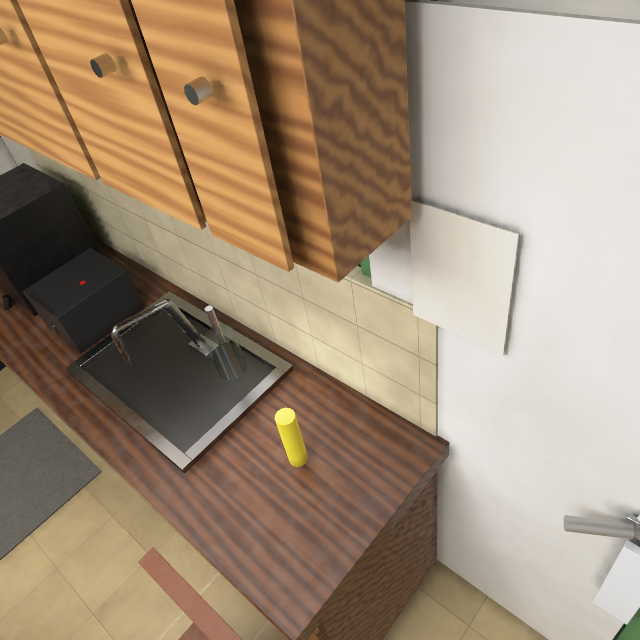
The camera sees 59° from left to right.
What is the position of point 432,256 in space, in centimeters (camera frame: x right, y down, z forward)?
(23.1, -13.0, 115.9)

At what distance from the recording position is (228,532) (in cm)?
151.3

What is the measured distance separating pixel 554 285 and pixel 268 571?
0.98 m

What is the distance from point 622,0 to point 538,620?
6.348 ft

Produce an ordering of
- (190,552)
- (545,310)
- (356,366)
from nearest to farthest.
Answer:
(545,310), (356,366), (190,552)

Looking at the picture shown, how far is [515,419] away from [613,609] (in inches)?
24.47

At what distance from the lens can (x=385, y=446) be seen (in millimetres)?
1629

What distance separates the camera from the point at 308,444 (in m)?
1.67

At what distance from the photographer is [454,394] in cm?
144.3

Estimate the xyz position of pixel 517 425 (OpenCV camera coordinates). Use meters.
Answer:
(0.471, 0.251, 1.345)

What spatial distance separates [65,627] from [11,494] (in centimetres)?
78.2

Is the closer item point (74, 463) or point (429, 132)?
point (429, 132)

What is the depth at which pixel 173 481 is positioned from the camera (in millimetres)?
1649

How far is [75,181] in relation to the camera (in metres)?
2.33

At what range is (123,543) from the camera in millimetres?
2516

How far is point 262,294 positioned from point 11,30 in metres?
0.96

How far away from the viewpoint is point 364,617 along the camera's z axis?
5.900 ft

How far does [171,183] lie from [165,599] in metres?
1.94

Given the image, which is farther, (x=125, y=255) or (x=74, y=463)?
(x=74, y=463)

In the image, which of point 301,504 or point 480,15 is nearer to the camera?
point 480,15

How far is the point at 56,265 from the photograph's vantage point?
7.434ft

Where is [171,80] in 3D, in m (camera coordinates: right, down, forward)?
(-0.215, -0.347, 0.819)

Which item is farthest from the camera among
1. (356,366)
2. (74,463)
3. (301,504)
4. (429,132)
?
(74,463)
